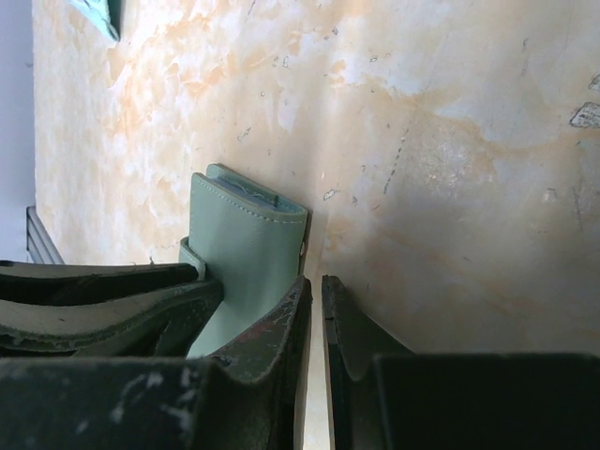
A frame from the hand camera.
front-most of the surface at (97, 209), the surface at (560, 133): The surface at (560, 133)
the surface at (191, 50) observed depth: 23 cm
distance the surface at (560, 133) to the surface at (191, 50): 19 cm
